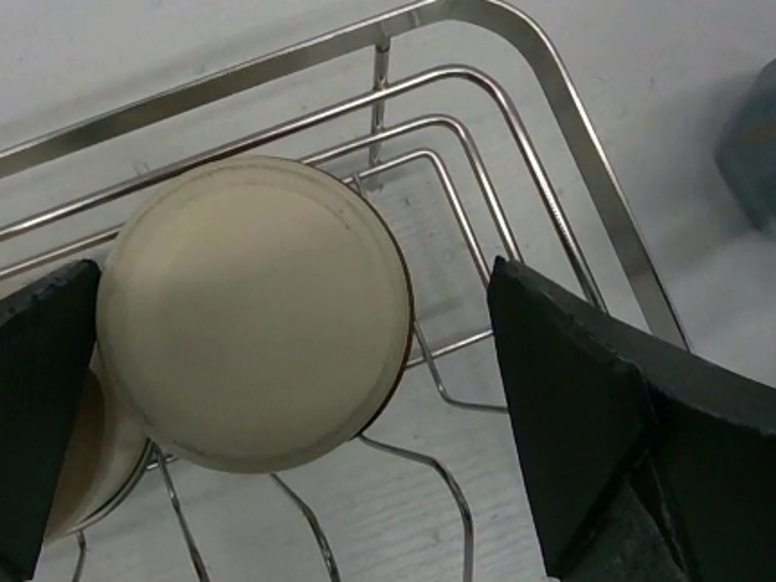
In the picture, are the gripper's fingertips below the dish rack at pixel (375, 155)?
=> Yes.
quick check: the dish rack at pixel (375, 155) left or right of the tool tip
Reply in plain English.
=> The answer is right.
